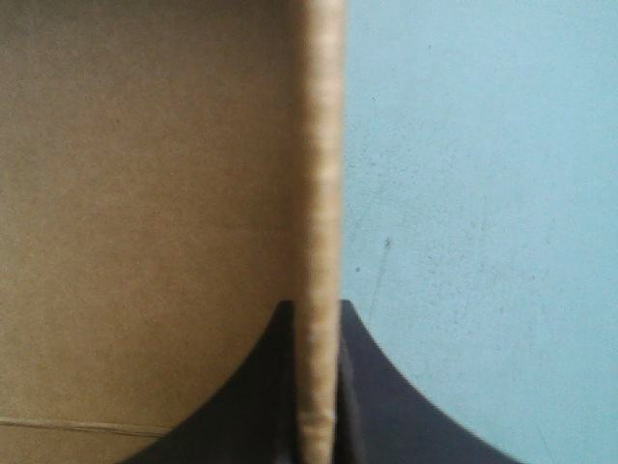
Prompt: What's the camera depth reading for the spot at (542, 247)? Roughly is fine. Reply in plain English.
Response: Roughly 44 centimeters.

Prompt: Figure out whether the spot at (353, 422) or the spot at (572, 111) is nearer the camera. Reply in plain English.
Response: Pretty sure it's the spot at (353, 422).

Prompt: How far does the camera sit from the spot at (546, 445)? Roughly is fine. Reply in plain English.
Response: Roughly 39 centimeters.

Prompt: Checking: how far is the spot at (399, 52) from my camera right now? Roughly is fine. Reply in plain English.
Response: That's 48 centimeters.

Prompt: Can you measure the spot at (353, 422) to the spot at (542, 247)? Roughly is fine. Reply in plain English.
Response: 42 centimeters

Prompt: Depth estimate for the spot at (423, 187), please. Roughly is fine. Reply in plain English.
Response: The camera is 44 centimeters from the spot at (423, 187).

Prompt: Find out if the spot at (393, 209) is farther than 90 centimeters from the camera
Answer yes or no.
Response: No

